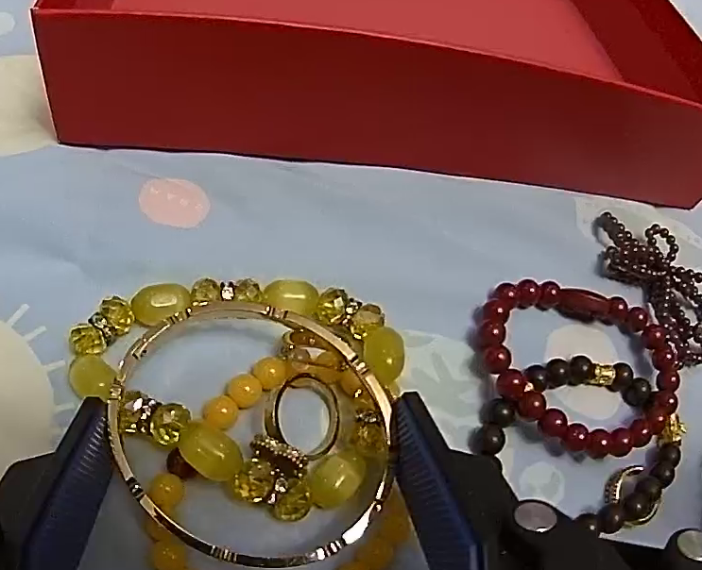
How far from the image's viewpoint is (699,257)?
20.0cm

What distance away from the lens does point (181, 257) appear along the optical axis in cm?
14.6

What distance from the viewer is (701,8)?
368 millimetres

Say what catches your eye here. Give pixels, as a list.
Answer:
- thin gold bangle (247, 438)
- purple bead string (663, 282)

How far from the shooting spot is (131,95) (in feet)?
0.47

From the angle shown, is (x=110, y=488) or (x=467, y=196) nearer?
(x=110, y=488)

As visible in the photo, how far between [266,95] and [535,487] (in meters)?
0.12

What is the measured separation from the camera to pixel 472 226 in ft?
0.58

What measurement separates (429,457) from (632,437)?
0.08 metres

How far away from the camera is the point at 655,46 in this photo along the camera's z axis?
22.6 cm

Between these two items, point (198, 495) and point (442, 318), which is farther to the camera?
point (442, 318)

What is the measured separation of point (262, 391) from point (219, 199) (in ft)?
0.19

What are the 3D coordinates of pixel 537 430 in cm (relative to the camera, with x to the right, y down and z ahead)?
(5.0, 3.8, 14.6)

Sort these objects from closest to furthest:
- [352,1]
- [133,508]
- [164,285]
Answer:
[133,508] → [164,285] → [352,1]

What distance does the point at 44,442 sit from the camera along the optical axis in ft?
0.37

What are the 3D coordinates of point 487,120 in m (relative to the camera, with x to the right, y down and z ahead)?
(0.041, -0.047, 0.163)

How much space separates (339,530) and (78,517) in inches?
2.26

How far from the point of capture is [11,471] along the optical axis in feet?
0.27
